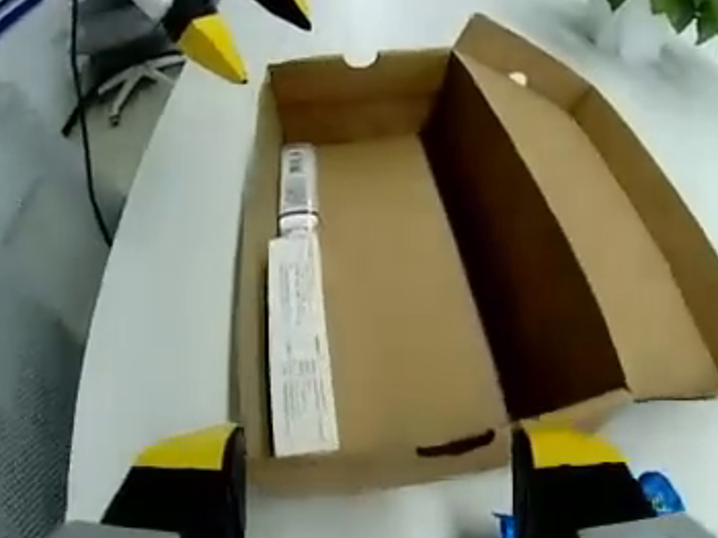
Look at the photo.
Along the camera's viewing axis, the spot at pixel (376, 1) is 627 millimeters out.
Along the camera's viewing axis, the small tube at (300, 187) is 305 millimeters out.
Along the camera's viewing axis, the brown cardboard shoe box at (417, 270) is 292 millimeters out.
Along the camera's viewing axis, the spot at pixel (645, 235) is 281 millimeters out.
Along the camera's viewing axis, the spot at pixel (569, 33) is 547 millimeters out.
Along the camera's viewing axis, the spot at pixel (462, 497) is 204 millimeters out.
